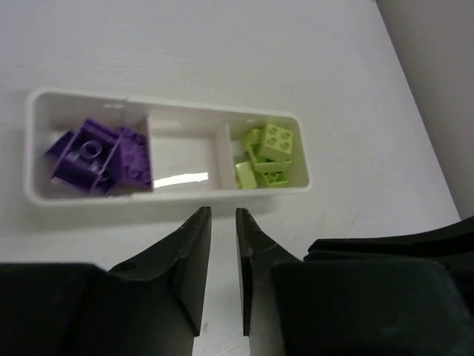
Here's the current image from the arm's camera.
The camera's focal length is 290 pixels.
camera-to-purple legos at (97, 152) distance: 9.3 inches.
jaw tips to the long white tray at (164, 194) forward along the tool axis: 2.8 inches.
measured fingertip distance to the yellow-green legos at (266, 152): 7.3 inches.
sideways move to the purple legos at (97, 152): Left: 4.3 inches.
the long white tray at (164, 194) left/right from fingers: Left: 2.3 inches.
